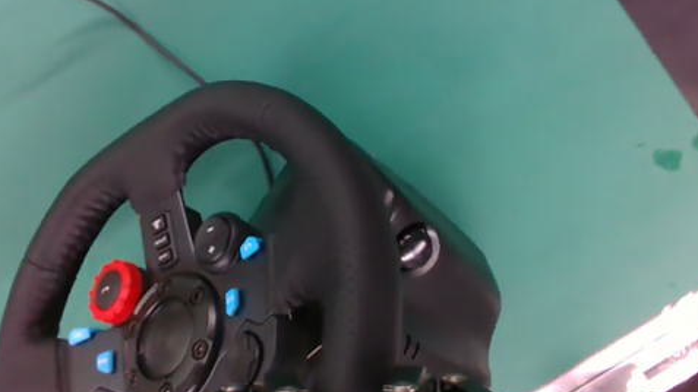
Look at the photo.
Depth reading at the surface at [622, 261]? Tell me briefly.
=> The camera is separated from the surface at [622, 261] by 19.9 in.
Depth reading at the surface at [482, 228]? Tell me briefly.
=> The camera is separated from the surface at [482, 228] by 19.7 in.
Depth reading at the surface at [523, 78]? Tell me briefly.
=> The camera is separated from the surface at [523, 78] by 19.4 in.
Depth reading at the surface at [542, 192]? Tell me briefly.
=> The camera is separated from the surface at [542, 192] by 19.6 in.
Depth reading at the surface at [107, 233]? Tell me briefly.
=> The camera is separated from the surface at [107, 233] by 19.5 in.
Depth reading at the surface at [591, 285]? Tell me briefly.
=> The camera is separated from the surface at [591, 285] by 19.9 in.
